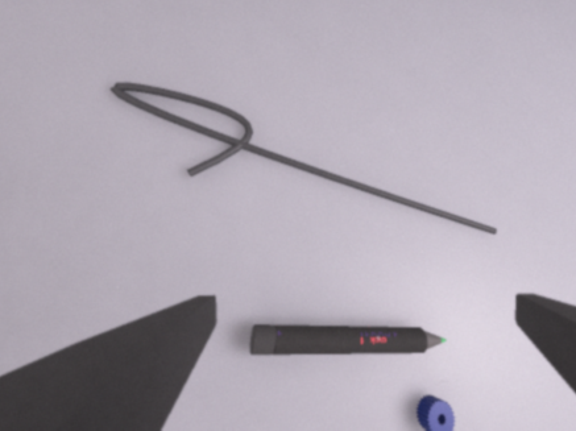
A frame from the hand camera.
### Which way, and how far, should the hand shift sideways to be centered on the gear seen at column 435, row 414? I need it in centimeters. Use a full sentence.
The left/right displacement of the gear seen at column 435, row 414 relative to the tool tip is 5.9 cm to the right.

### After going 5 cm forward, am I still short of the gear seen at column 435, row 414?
Yes.

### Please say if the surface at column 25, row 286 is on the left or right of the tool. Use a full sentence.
The lateral correction needed for the surface at column 25, row 286 is to the left.

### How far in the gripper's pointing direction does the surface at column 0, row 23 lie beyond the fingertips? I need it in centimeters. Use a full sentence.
Looking down the gripper's axis, the fingertips are behind the surface at column 0, row 23 by 13.5 cm.

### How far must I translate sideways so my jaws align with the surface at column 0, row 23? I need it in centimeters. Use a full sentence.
The lateral shift required before the jaws line up with the surface at column 0, row 23 is 24.4 cm to the left.

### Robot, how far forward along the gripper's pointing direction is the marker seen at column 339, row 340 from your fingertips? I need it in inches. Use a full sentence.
The fingertips would come level with the marker seen at column 339, row 340 after a forward move of 4.0 in.

